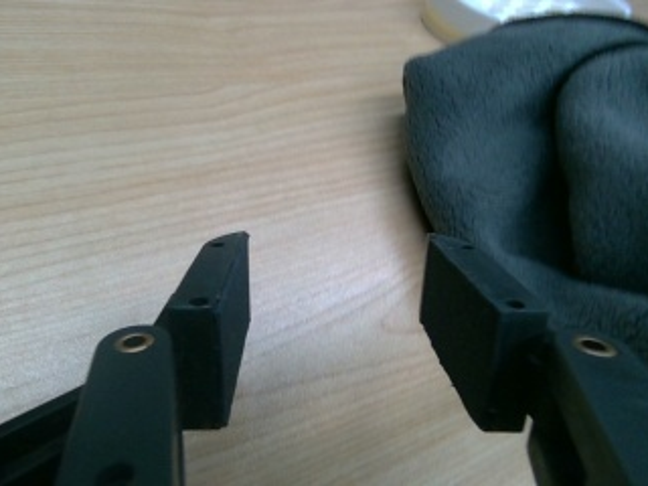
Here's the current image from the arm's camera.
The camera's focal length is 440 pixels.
Next, the distance between the grey cloth @ (576, 152) and the spot at (215, 130).
0.135 m

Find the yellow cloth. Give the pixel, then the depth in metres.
I don't see the yellow cloth anywhere in the frame.

